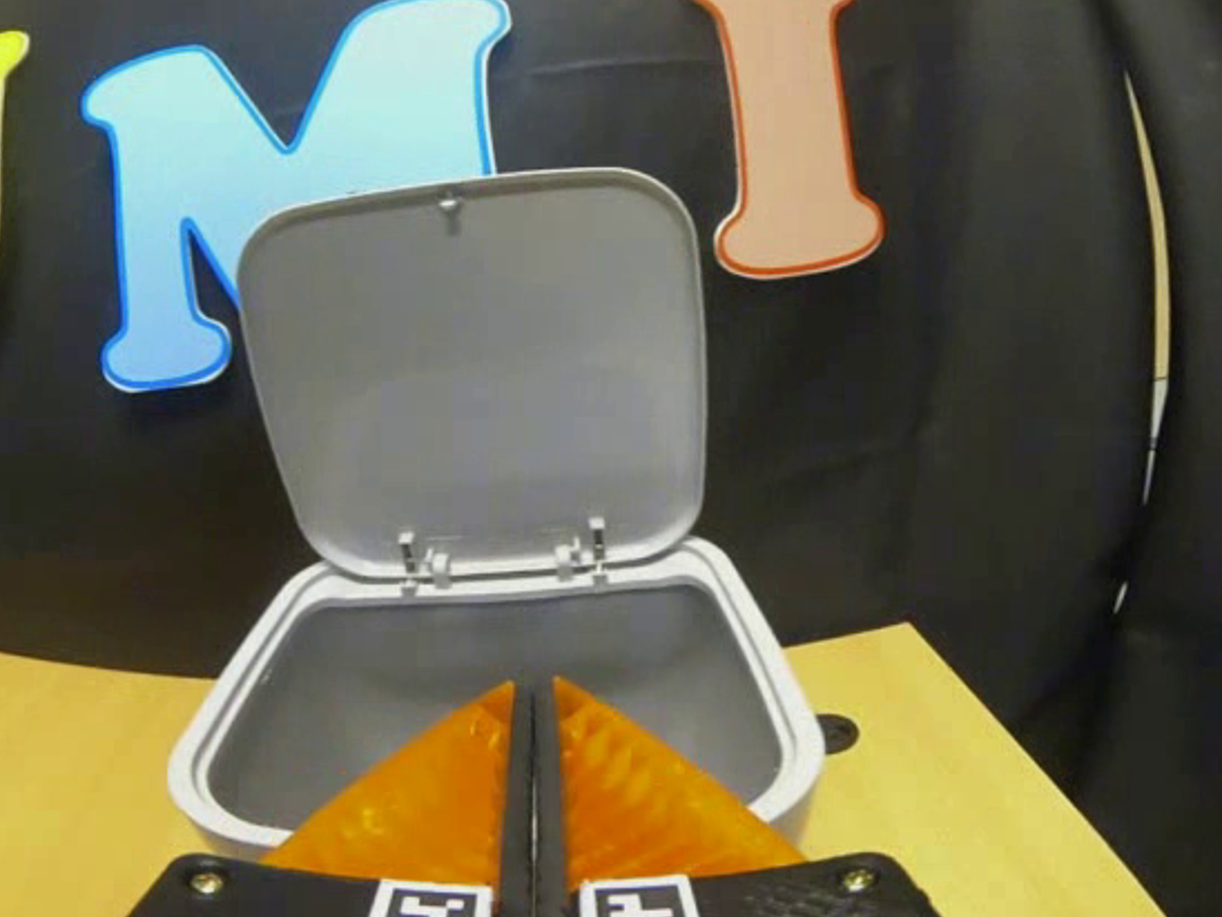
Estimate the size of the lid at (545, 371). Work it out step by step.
Physical size ≈ 18.8 cm
Opposite edges: (258, 403), (702, 354)
Size in pixels = √((702 - 258)² + (403 - 354)²) = 447 px
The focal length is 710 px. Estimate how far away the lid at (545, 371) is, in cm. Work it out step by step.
Depth = focal length · physical size / size in pixels = 710 · 18.8 / 447 = 29.9 cm
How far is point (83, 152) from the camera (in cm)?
47.2
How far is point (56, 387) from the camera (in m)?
0.513
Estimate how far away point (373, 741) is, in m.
0.335
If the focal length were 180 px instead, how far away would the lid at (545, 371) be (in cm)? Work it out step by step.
Depth = focal length · physical size / size in pixels = 180 · 18.8 / 447 = 7.6 cm
